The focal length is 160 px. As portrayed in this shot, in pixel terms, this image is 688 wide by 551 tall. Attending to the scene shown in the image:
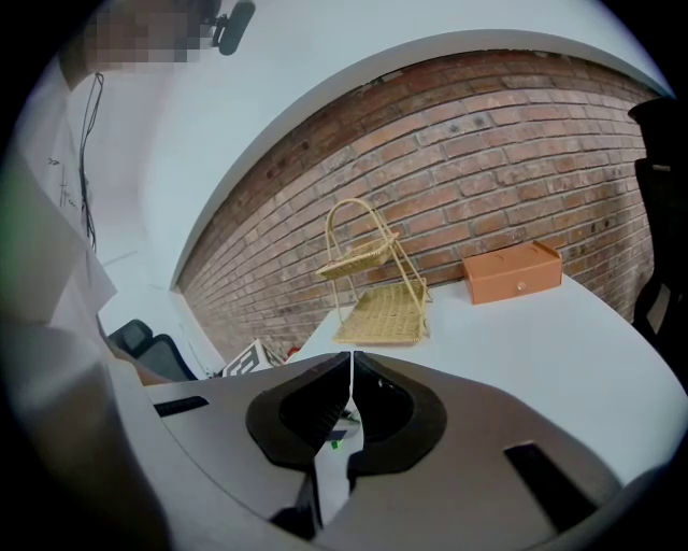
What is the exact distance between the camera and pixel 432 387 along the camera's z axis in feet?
0.204

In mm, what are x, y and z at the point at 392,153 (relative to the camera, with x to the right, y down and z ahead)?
(125, -351, 408)

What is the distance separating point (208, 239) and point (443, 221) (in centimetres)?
132.4

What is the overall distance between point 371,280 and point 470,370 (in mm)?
416

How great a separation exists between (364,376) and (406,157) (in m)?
0.527

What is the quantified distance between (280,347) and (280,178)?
39.71 inches

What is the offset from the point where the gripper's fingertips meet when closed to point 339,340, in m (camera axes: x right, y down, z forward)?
(-0.020, 0.109, 0.265)

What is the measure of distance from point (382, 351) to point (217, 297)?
1.404 metres

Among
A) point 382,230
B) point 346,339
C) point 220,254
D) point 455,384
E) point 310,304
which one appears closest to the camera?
point 455,384

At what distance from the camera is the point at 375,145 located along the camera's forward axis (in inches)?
16.29

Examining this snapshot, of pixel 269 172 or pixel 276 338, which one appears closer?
pixel 269 172

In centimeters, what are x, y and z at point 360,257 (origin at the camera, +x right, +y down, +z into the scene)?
(1.9, -2.8, 29.4)

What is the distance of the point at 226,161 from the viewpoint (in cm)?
44.2

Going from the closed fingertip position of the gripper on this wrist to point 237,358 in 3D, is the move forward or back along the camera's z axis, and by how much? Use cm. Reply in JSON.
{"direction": "forward", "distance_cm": 6.1}

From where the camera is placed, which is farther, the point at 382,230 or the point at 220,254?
the point at 220,254

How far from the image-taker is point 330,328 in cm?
55.0

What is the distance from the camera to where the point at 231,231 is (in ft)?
2.510

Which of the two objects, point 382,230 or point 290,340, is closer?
point 382,230

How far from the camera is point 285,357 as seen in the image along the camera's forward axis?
41.04 inches

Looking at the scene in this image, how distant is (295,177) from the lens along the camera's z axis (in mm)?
535

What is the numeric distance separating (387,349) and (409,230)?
1.132ft

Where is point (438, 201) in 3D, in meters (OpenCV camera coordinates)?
(0.254, -0.206, 0.417)

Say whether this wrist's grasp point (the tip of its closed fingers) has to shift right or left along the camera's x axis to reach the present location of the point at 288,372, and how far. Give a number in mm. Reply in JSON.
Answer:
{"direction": "left", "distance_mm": 27}

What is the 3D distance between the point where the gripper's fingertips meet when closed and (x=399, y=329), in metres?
0.304

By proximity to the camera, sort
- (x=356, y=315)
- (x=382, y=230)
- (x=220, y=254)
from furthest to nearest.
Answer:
(x=220, y=254), (x=356, y=315), (x=382, y=230)

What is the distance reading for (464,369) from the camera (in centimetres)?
22.0

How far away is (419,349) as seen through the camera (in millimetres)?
313
